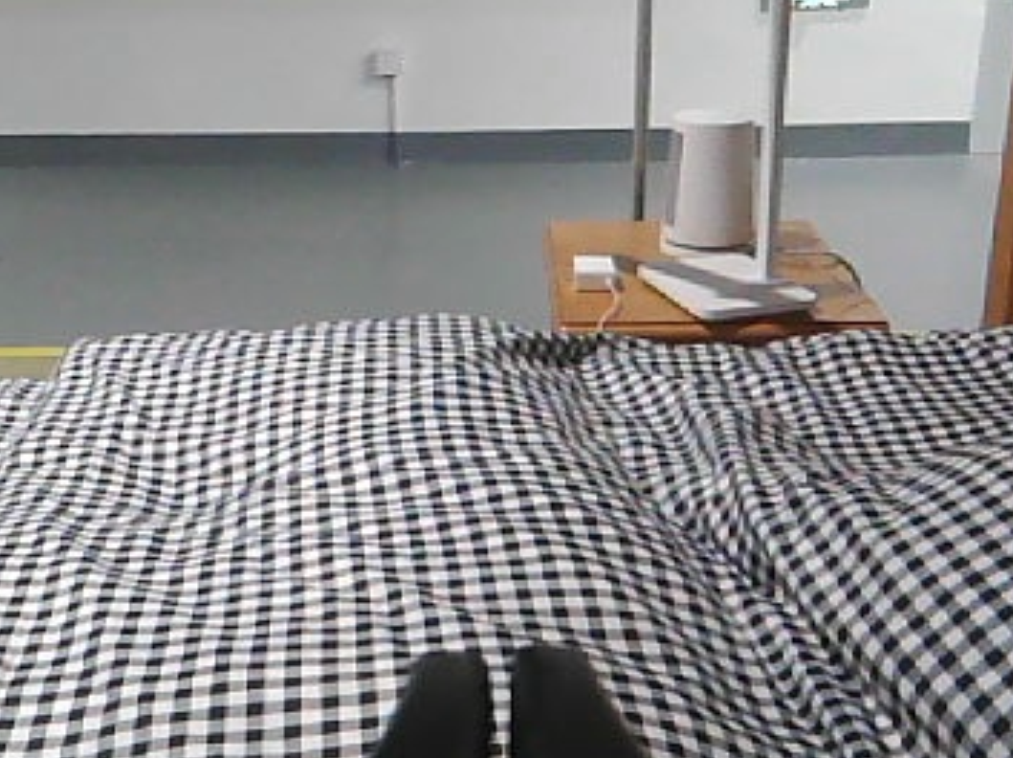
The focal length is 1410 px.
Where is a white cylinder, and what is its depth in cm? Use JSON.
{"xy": [715, 144], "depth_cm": 189.6}
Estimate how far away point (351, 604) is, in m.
0.903
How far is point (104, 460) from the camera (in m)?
1.206
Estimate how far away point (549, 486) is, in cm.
106.3
